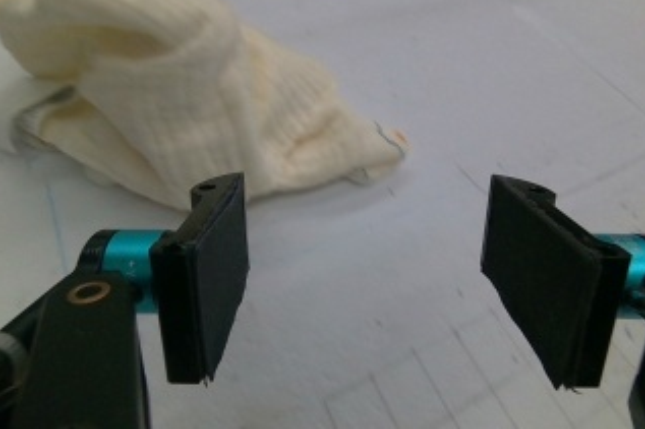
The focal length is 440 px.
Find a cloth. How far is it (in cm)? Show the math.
Pixel: (196, 102)
Opposite edges: (159, 199), (226, 7)
Size in pixels = √((226 - 159)² + (199 - 7)²) = 203 px
Physical size ≈ 8.0 cm
Depth = focal length × physical size / size in pixels = 440 × 8.0 / 203 = 17.3 cm
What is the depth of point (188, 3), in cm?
15.1
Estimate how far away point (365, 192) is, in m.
0.213
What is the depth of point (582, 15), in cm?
34.6
